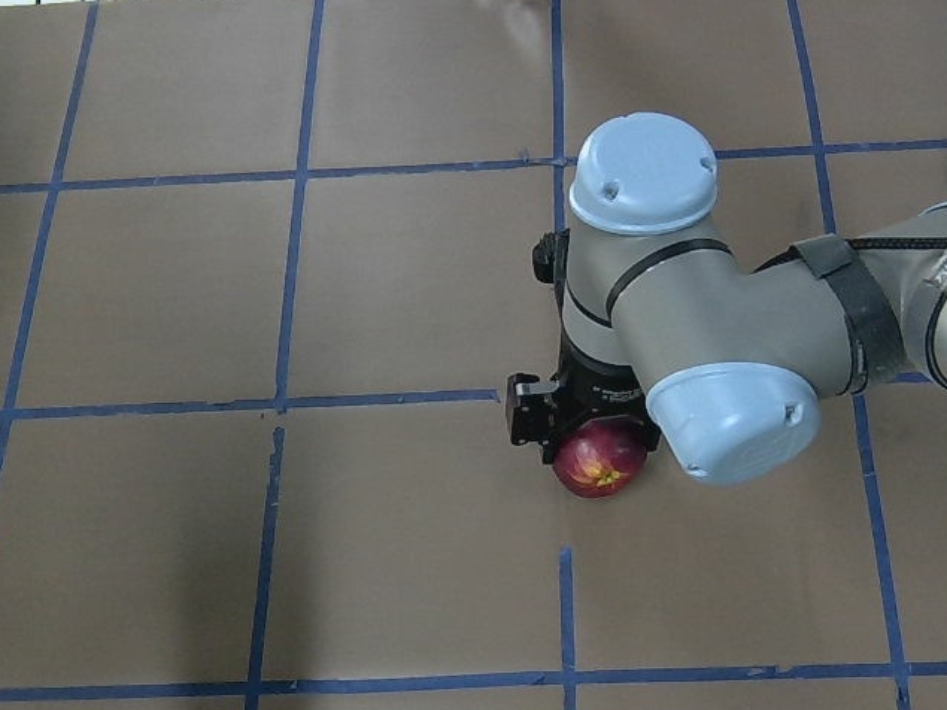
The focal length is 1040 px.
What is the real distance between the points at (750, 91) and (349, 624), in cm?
61.8
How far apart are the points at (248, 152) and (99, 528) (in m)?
0.384
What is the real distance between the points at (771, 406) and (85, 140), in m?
0.819
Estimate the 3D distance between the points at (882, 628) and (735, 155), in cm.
45.1
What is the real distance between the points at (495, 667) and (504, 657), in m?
0.010
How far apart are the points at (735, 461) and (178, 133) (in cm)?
74.6
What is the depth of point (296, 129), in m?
1.017
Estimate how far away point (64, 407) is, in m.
0.904
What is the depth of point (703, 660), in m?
0.785
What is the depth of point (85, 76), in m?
1.061
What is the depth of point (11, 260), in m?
0.977
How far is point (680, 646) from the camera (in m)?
0.792
